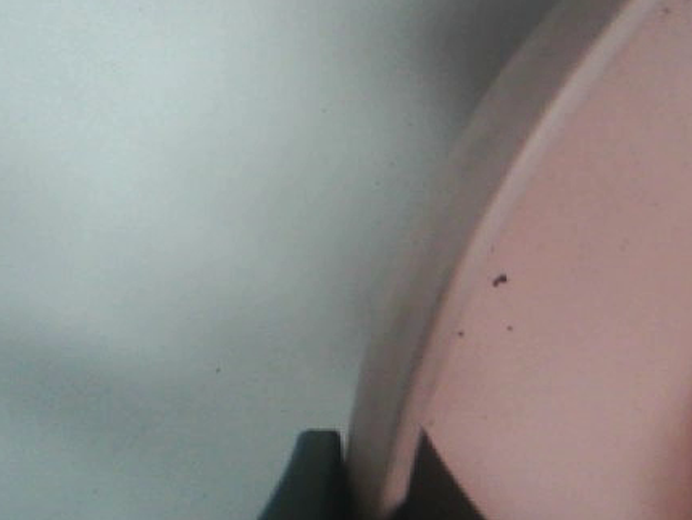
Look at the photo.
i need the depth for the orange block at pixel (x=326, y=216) no orange block in this image
What distance is point (x=363, y=25) from the camera at? 180 mm
Say the depth of the plate at pixel (x=587, y=325). 125 mm
